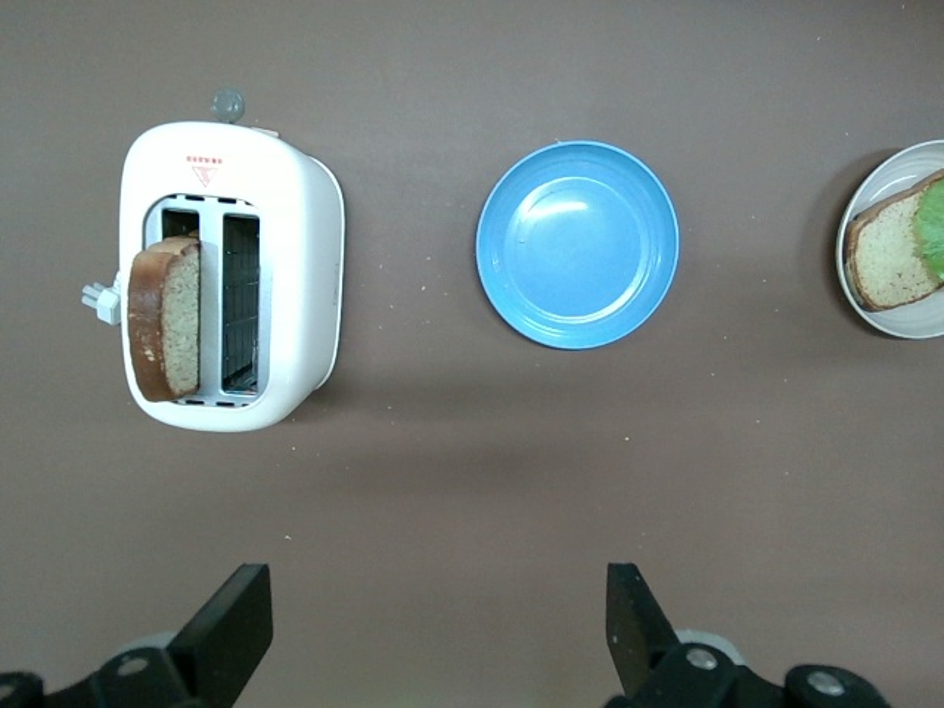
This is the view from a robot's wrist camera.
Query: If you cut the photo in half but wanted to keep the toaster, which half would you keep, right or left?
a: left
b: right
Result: a
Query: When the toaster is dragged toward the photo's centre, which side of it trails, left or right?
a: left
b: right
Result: a
